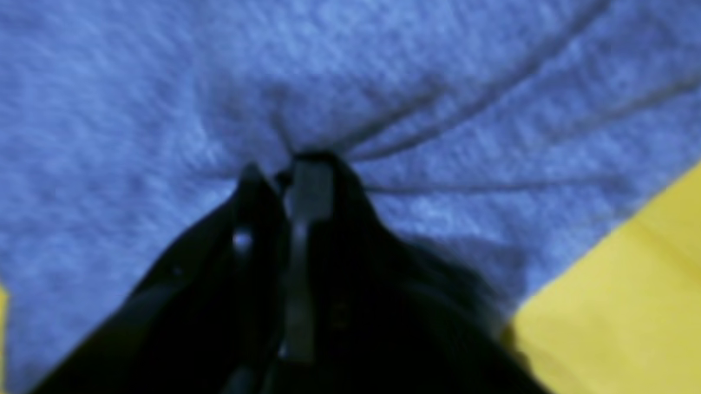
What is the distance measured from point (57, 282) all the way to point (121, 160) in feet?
0.15

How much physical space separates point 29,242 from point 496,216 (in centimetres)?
14.5

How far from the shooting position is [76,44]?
149mm

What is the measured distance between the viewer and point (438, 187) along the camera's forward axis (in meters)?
0.12

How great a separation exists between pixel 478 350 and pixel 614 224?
63 millimetres

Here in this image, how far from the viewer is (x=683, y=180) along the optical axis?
0.12 meters

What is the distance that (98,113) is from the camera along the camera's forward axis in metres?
0.14

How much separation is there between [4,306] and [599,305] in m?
0.18

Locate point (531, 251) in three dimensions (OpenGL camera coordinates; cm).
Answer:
(4.0, -1.2, -11.2)

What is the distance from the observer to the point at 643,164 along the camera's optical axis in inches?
4.40

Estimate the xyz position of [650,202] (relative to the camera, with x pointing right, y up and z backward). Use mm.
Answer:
(66, -2, -114)

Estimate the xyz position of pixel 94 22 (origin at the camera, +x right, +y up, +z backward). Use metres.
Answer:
(-0.084, 0.058, -0.148)

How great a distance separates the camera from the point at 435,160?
11.7cm

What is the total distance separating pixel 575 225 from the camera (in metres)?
0.11

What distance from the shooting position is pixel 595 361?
11.3 cm

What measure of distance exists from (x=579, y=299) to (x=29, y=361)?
165 millimetres

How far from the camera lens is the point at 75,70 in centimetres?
14.8

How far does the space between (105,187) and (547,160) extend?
0.13 m
